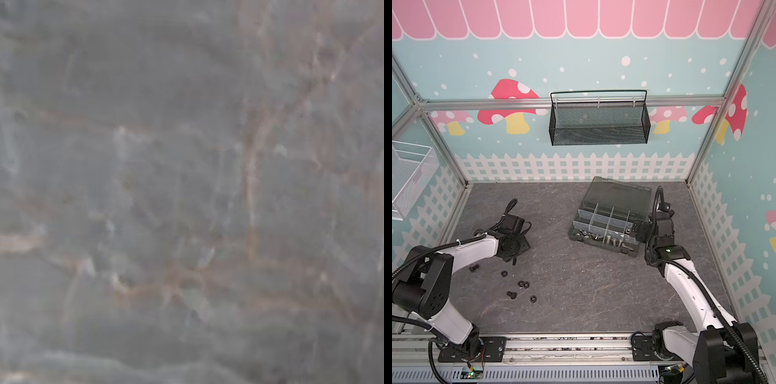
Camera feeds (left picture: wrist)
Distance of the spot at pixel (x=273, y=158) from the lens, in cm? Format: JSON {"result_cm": 9.7}
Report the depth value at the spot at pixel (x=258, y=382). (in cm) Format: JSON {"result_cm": 9.6}
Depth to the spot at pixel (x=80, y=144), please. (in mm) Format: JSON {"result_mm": 104}
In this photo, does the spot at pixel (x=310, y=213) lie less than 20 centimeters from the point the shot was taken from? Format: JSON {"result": true}
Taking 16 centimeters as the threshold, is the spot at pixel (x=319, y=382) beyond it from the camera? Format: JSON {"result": false}
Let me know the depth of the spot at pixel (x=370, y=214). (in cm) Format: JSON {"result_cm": 9.3}
